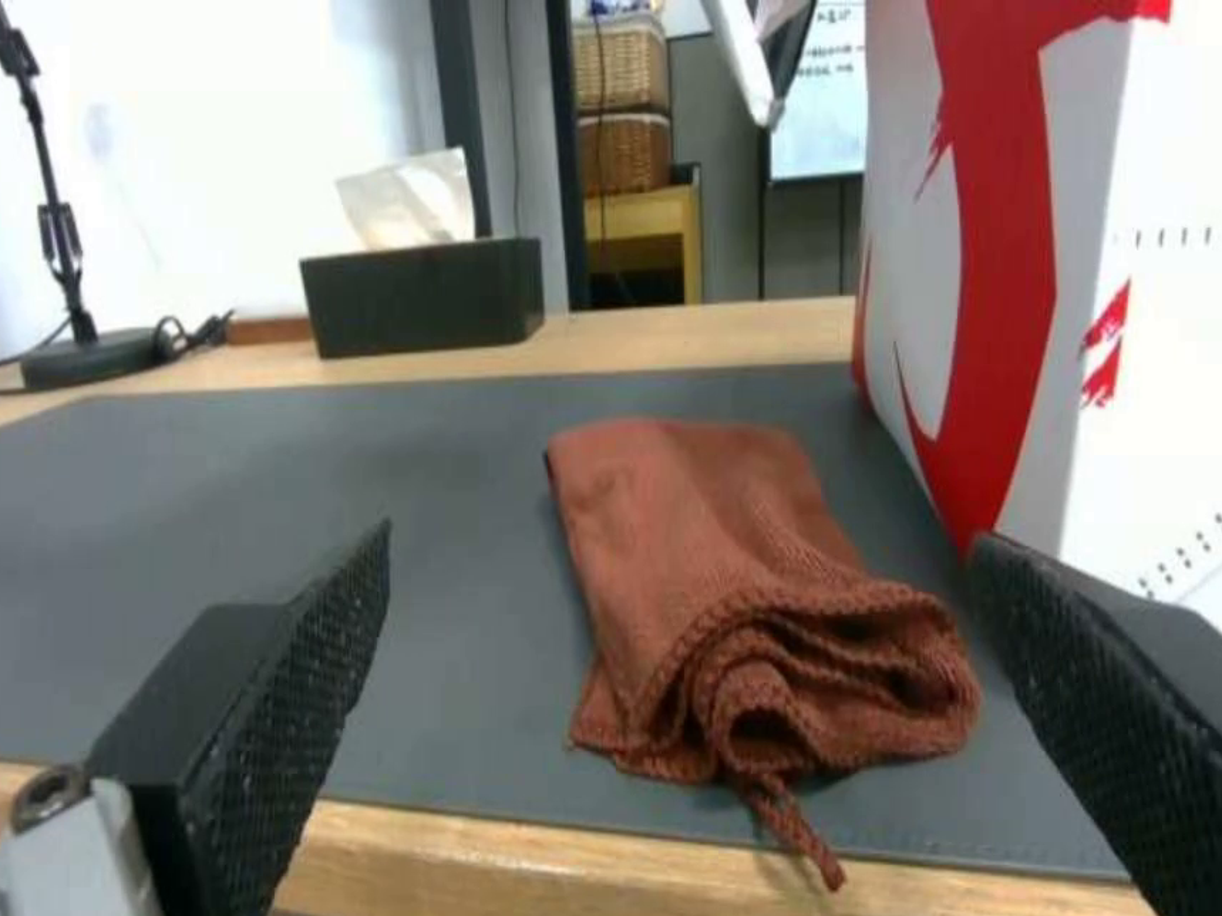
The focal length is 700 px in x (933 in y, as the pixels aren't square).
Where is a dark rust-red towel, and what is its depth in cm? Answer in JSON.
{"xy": [756, 666], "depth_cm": 15.8}
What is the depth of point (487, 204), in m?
0.976
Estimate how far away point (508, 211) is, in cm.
107.1
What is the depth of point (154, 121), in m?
0.889
